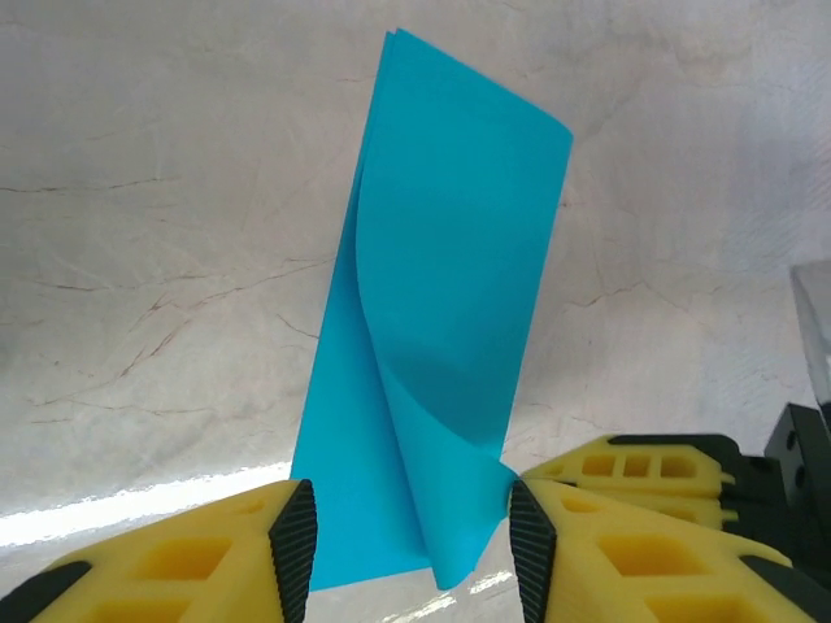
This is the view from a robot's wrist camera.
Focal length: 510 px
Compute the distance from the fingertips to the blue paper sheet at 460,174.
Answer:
Estimated at 5.2in.
